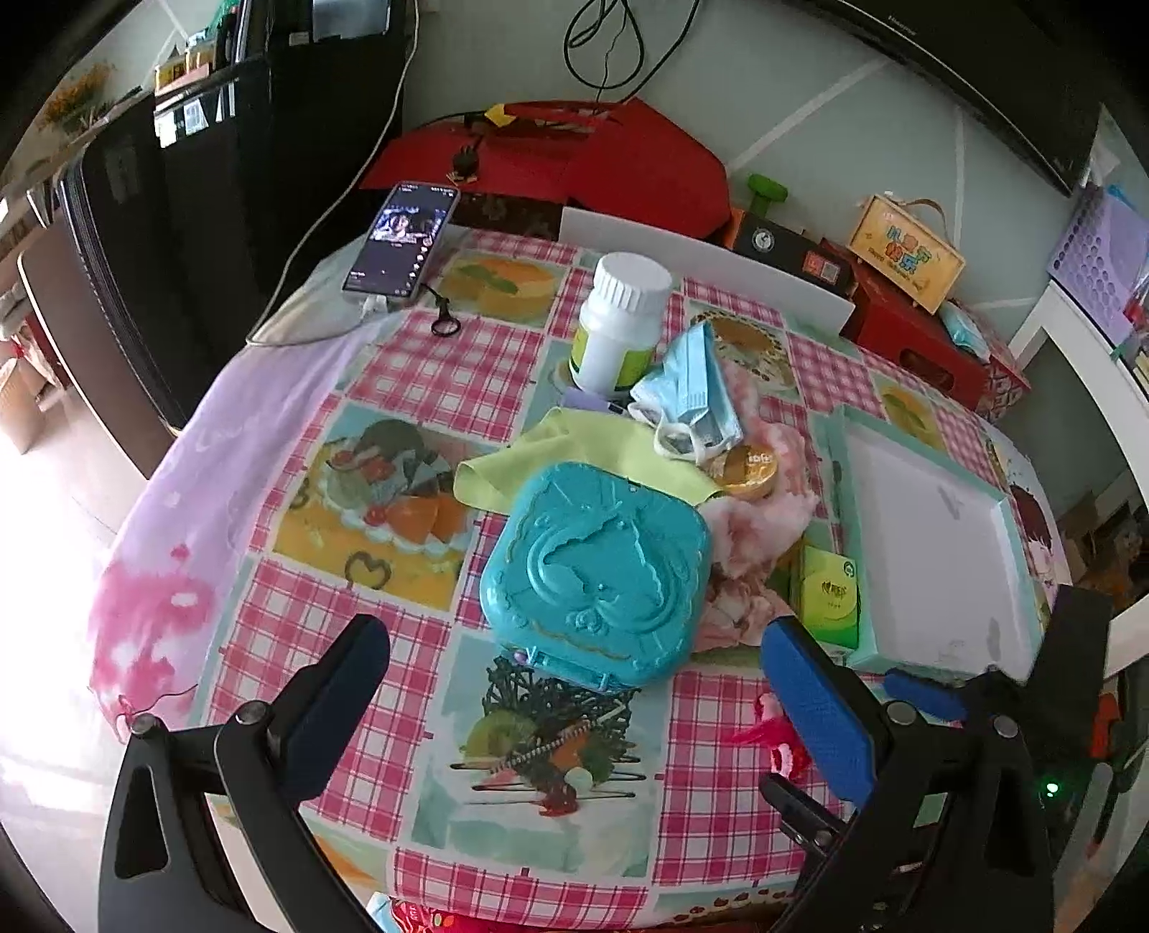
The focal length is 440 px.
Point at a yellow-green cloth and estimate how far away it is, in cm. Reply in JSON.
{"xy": [616, 445], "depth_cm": 26.3}
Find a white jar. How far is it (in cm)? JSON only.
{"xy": [620, 316], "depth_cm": 26.0}
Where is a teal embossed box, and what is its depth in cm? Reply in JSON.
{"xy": [592, 584], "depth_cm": 15.1}
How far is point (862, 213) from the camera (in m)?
0.513
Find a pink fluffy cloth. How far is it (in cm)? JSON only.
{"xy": [752, 536], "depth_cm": 21.2}
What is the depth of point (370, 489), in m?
0.243
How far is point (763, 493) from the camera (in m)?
0.232
